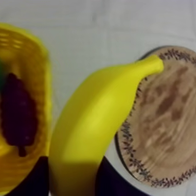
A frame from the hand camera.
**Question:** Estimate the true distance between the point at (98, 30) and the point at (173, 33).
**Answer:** around 18.6 cm

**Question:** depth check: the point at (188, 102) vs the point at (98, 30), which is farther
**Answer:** the point at (188, 102)

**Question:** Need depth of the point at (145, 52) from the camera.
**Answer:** around 40.8 cm

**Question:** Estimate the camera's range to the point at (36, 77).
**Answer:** around 28.3 cm

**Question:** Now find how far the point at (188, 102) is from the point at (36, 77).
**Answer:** around 35.7 cm

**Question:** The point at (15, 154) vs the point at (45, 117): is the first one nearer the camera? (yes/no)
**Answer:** no

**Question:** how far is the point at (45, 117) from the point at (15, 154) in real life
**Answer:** around 11.0 cm

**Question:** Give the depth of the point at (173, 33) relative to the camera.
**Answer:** around 42.9 cm

